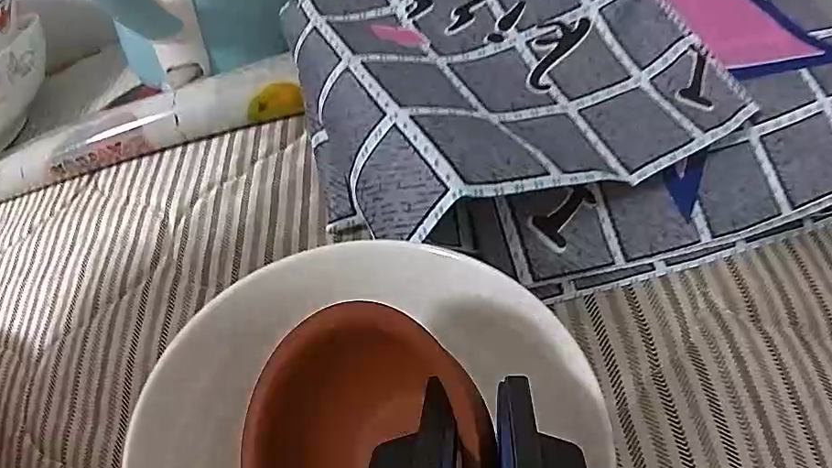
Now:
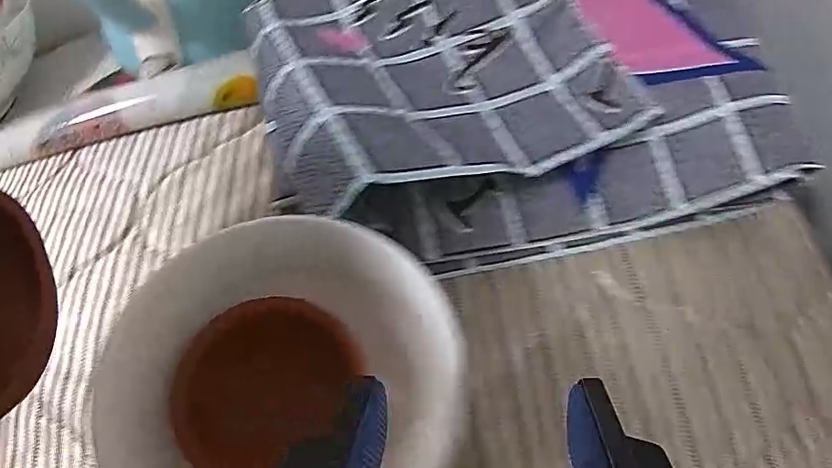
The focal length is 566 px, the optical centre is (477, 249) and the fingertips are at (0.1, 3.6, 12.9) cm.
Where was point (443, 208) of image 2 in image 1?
[531, 226]
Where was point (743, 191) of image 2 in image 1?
out of view
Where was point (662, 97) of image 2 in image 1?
[756, 92]
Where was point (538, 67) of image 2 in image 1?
[623, 61]
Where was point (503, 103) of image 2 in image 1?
[591, 102]
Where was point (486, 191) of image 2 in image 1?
[581, 204]
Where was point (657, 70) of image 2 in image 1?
[748, 63]
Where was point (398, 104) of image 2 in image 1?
[474, 106]
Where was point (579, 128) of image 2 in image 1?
[678, 128]
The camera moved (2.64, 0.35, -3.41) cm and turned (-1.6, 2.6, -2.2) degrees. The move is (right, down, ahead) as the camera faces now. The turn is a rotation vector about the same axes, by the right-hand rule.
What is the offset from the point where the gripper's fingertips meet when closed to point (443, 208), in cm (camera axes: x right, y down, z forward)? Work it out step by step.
Same point in image 1: (531, 226)
Lens distortion: small
With the camera's turn undone = (531, 226) rotated by (1.6, -2.6, 2.2) degrees = (506, 212)
Parallax in x = 506 - 443 = 63 px
Pixels from centre = 506 - 477 = 29 px
Depth = (focal length * move right - pixels from centre * move ahead) / parallax = (566 * 2.64 - 29 * (-3.41)) / 63 = (1494.24 - (-98.89)) / 63 = 1593.13 / 63 = 25.3 cm
Right of the camera = (x - centre x) * depth / focal length = (443 - 477) * 25.3 / 566 = -1.5 cm
Down from the camera = (y - centre y) * depth / focal length = (208 - 249) * 25.3 / 566 = -1.8 cm
From the fingertips = (right, down, depth) - fingertips = (-1.5, -1.8, 25.3) - (0.1, 3.6, 12.9) = (-1.6, -5.4, 12.4) cm
Between the fingers? no
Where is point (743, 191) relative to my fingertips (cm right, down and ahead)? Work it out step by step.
Same point in image 1: out of view, so can't triangulate
Depth ≈ 24.0 cm
Right of the camera ≈ 12.3 cm
Down from the camera ≈ -2.7 cm
From the fingertips = (right, down, depth) - fingertips = (12.3, -2.7, 24.0) - (0.1, 3.6, 12.9) = (12.2, -6.3, 11.1) cm
Between the fingers? no
